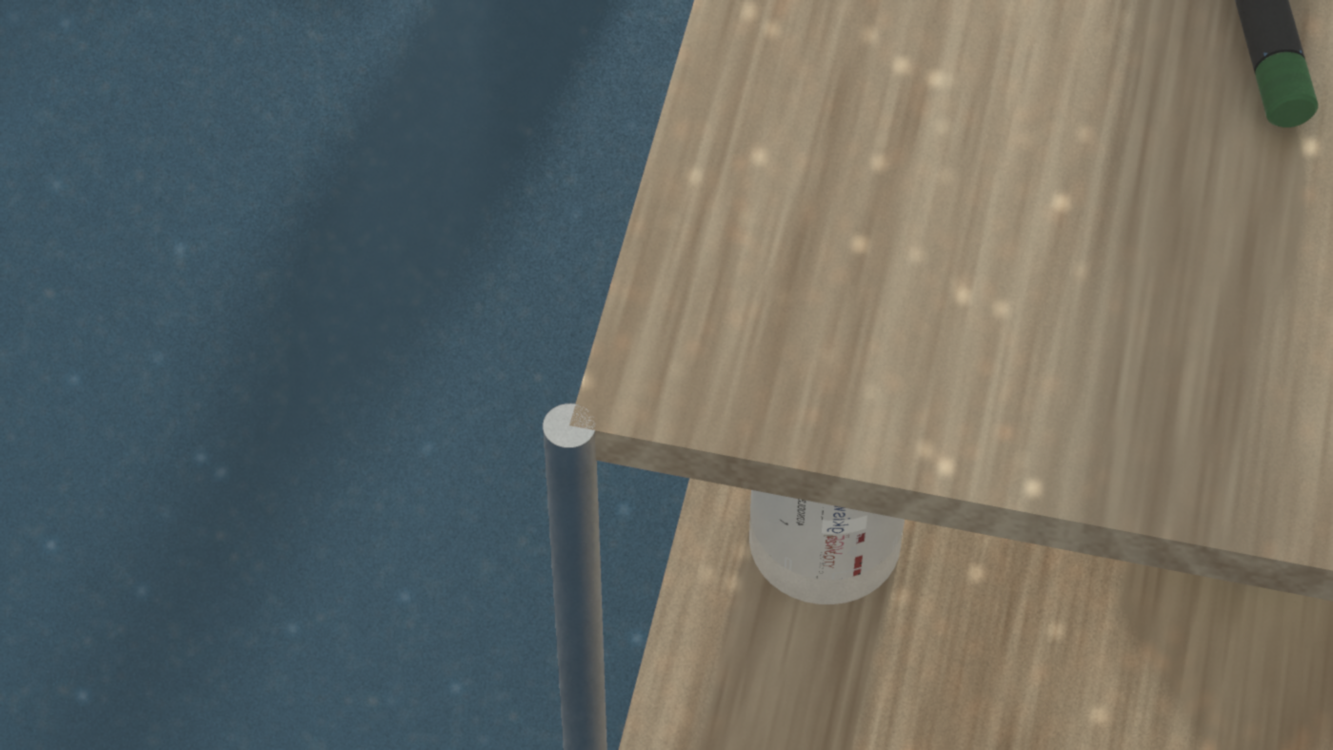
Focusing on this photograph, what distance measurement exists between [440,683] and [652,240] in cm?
48.5

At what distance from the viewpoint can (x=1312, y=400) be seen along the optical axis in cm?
62.7

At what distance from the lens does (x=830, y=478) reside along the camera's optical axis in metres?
0.617

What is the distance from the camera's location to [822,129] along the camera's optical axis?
26.42 inches

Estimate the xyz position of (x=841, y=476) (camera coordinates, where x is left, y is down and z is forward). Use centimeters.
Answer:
(-3.8, 2.2, 61.6)

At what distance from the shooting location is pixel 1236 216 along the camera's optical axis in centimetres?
65.6

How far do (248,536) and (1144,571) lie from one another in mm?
423

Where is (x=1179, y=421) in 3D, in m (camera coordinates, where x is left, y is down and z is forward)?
(-0.113, 0.010, 0.624)

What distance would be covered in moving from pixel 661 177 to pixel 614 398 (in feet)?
0.208

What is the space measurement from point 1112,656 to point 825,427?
0.253 m

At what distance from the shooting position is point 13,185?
124.6 cm

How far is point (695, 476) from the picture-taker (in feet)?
2.063

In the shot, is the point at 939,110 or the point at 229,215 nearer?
the point at 939,110

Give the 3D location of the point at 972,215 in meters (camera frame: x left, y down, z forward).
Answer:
(-0.071, -0.037, 0.657)

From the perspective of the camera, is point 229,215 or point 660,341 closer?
point 660,341

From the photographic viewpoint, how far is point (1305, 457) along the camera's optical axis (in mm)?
619

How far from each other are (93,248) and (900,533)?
1.659ft

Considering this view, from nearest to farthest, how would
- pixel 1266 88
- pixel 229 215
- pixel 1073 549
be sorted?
pixel 1073 549 < pixel 1266 88 < pixel 229 215

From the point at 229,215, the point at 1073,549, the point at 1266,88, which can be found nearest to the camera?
the point at 1073,549

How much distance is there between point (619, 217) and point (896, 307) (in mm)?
601

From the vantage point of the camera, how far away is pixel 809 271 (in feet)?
2.123

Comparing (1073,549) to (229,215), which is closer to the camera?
(1073,549)

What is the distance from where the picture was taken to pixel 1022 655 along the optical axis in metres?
0.845
